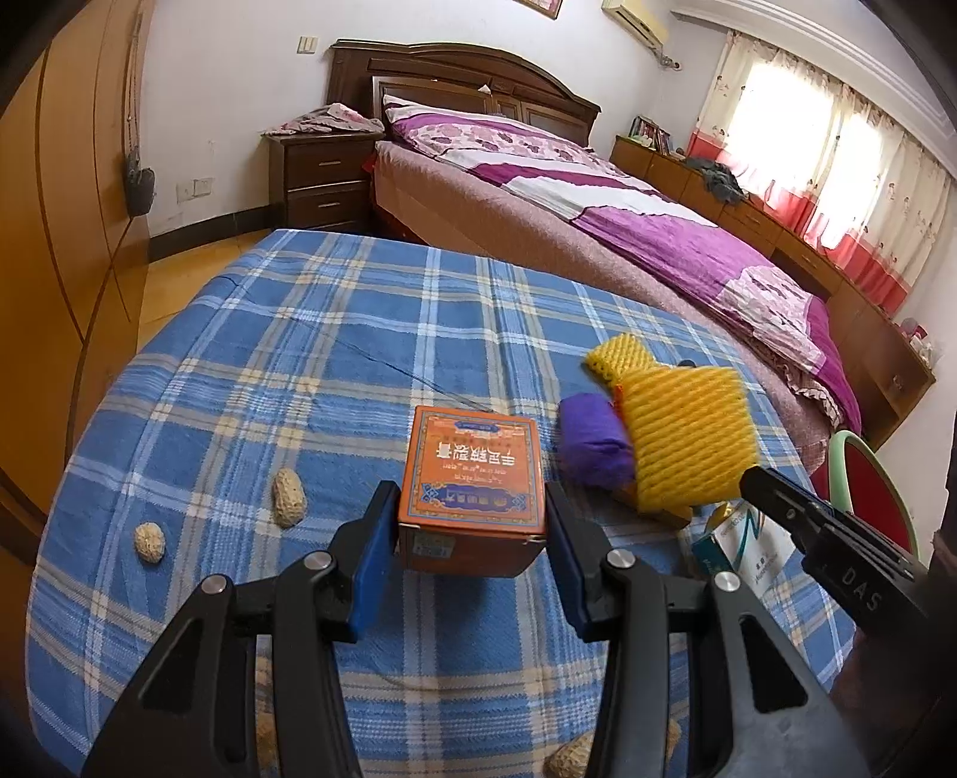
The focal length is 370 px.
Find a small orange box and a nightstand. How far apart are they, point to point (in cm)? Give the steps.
Small orange box: pixel (473, 492), depth: about 10.8 cm
Nightstand: pixel (317, 176), depth: about 122.4 cm
Gap across the image: about 113.7 cm
Depth gap = 122.4 - 10.8 = 111.6 cm
Distance = sqrt(gap across the image^2 + depth gap^2) = sqrt(113.7^2 + 111.6^2) = 159.3 cm
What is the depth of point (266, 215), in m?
1.45
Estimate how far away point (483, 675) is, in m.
0.12
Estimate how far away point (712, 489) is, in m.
0.16
